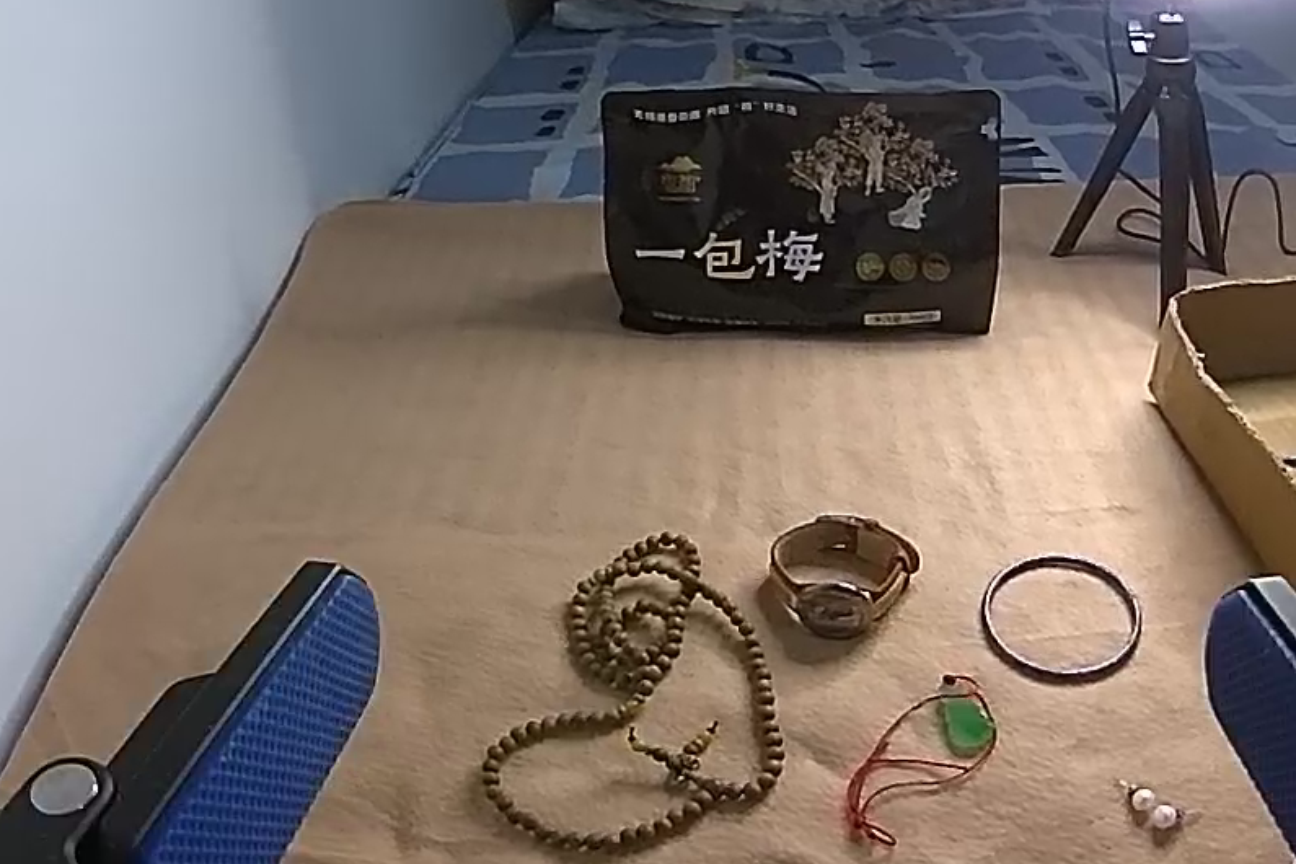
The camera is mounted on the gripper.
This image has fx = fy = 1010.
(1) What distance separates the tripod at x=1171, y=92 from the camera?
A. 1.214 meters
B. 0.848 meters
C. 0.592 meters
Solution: C
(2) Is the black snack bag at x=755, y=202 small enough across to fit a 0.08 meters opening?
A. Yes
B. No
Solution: B
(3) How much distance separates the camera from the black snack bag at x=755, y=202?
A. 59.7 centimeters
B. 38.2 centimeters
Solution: A
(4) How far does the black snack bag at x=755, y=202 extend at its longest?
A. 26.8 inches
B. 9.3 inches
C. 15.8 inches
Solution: B
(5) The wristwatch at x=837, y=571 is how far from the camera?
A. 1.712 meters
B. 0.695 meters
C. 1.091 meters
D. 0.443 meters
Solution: D
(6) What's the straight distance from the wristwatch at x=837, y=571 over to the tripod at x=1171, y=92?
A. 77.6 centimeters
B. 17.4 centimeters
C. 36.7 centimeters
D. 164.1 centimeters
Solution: C
